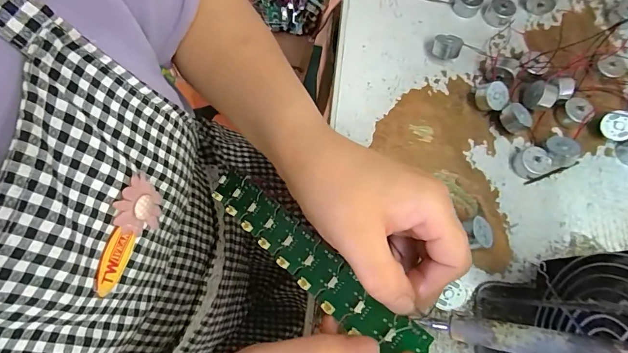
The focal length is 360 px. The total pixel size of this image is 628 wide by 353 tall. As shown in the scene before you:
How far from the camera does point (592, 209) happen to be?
0.300m

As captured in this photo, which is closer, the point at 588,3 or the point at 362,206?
the point at 362,206

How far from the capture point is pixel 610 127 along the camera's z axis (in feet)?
1.005

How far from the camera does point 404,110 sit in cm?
31.5

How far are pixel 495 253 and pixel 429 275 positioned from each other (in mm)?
113

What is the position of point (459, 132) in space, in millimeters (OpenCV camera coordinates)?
(121, -37, 312)

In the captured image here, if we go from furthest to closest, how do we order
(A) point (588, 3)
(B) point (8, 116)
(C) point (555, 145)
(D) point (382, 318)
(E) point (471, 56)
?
(A) point (588, 3) → (E) point (471, 56) → (C) point (555, 145) → (D) point (382, 318) → (B) point (8, 116)

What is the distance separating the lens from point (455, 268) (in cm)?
19.3

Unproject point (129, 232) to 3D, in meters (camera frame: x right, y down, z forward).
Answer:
(-0.110, 0.033, 0.213)

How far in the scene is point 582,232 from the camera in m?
0.292

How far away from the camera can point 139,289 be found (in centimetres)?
23.7

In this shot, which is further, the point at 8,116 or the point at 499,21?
the point at 499,21

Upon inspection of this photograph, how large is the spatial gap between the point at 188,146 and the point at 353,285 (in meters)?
0.151

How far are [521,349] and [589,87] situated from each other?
277 mm

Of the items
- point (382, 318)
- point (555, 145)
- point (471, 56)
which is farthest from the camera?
point (471, 56)

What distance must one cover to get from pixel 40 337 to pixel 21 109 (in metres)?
0.117

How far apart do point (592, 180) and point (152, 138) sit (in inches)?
13.35

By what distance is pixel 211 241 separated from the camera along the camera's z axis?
368 millimetres

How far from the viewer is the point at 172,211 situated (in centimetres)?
25.3

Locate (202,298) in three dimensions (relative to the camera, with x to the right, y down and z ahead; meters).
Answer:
(-0.111, 0.121, 0.359)

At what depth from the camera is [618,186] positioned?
12.09 inches

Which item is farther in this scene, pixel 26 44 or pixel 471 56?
pixel 471 56

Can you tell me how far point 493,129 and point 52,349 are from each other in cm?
34.1
